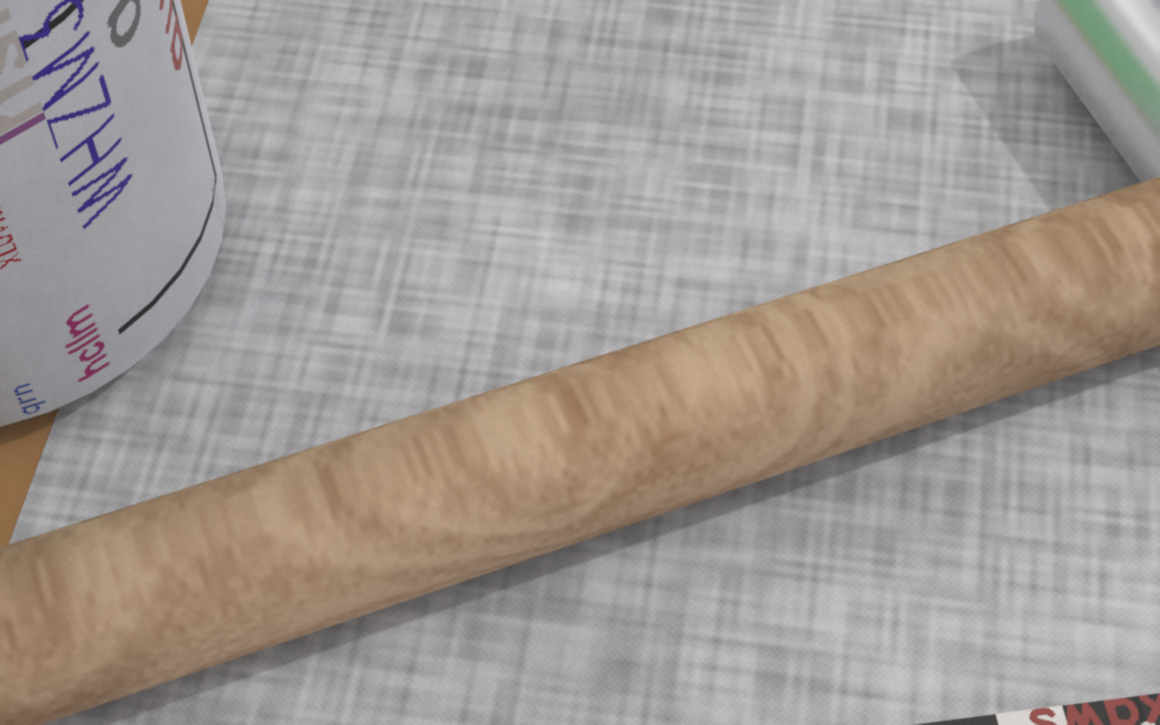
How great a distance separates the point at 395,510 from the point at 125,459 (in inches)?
2.22

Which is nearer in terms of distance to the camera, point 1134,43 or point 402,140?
point 1134,43

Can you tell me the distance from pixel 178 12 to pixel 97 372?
5.6cm

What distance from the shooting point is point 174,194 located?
11.63 inches

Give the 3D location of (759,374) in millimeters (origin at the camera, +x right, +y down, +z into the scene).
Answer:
(26, 2, 281)

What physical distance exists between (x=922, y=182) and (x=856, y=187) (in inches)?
0.44

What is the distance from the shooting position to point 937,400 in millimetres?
289

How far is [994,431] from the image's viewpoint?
30.4 cm

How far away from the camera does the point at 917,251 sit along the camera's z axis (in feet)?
1.066

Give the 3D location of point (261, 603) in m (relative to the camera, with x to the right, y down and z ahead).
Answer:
(-0.043, 0.033, 0.266)

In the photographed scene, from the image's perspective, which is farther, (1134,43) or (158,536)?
(1134,43)

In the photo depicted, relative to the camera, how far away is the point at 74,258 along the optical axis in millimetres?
281

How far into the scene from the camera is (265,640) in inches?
10.69

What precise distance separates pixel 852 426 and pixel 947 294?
2.4 cm

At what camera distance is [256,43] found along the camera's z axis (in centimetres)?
35.5

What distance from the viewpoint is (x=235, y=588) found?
0.265 metres

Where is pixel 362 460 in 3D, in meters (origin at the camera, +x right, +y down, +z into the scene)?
(-0.030, 0.014, 0.272)

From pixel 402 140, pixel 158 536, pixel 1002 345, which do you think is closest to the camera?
pixel 158 536

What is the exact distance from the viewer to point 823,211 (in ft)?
1.083

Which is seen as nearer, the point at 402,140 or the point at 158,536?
the point at 158,536

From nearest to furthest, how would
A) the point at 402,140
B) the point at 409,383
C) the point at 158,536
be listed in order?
1. the point at 158,536
2. the point at 409,383
3. the point at 402,140
